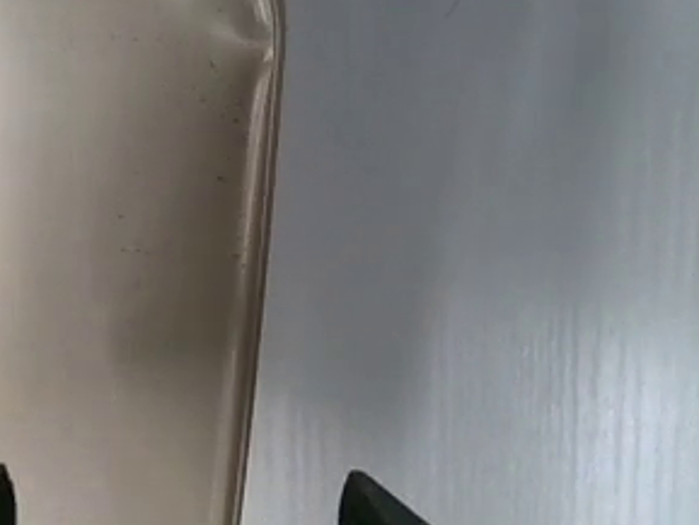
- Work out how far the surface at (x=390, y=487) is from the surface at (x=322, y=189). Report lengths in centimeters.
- About 8.5 cm.
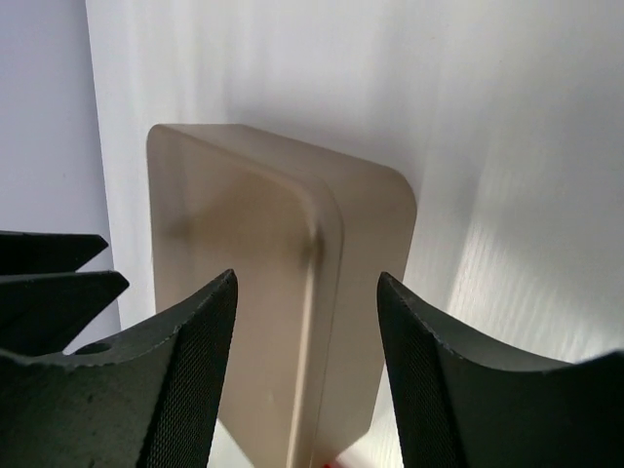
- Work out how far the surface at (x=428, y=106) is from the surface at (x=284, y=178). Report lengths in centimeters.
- About 7.3 cm.
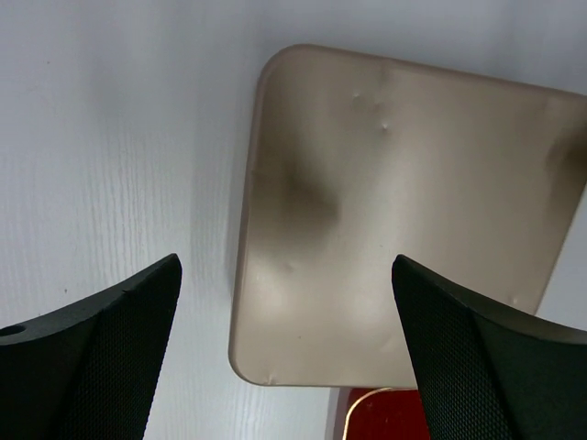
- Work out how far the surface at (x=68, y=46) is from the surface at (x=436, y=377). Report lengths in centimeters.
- About 24.3 cm.
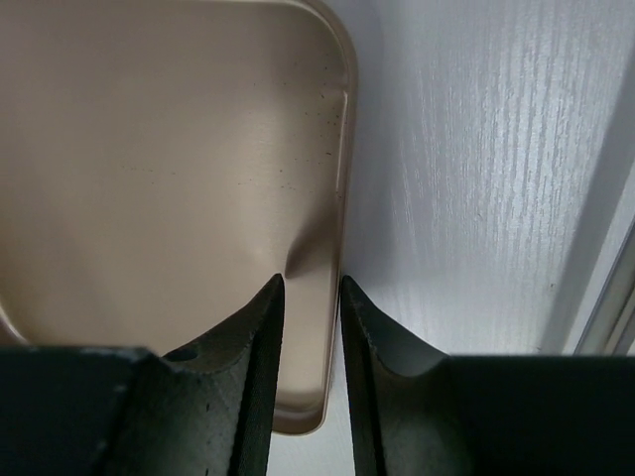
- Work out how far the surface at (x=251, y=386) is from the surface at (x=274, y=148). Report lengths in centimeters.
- About 8.1 cm.
